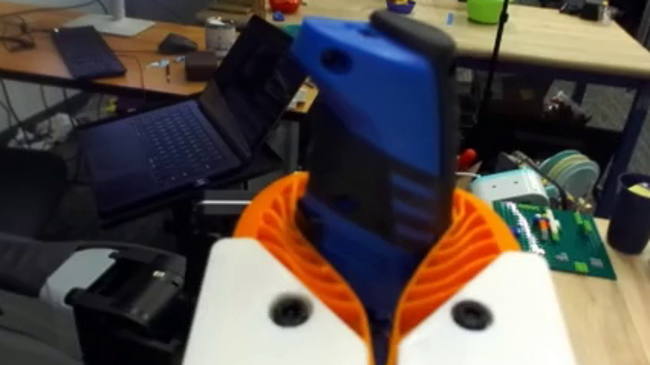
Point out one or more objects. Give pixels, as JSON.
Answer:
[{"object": "screwdriver", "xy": [372, 159]}]

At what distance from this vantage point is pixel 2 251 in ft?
1.39

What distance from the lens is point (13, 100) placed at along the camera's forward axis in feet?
9.26

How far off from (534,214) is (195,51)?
1282 mm

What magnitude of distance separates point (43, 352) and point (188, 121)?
0.73 meters

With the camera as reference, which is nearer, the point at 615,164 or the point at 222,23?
the point at 222,23

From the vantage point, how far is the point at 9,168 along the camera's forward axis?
180.7 cm

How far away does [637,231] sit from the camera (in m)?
0.77

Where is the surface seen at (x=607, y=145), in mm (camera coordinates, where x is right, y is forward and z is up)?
(1085, 2074, 141)

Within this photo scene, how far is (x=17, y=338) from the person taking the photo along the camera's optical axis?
429 millimetres

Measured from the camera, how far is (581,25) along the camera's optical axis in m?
2.56

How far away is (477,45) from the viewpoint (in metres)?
2.16

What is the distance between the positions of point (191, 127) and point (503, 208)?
1.954 feet

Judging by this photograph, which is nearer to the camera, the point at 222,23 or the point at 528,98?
the point at 222,23

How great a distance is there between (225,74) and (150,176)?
290 millimetres

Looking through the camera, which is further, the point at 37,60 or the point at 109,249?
the point at 37,60

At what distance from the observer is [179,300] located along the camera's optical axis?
0.39 m

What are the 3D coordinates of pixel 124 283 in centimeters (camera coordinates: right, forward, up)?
(-13.8, 40.1, -7.0)
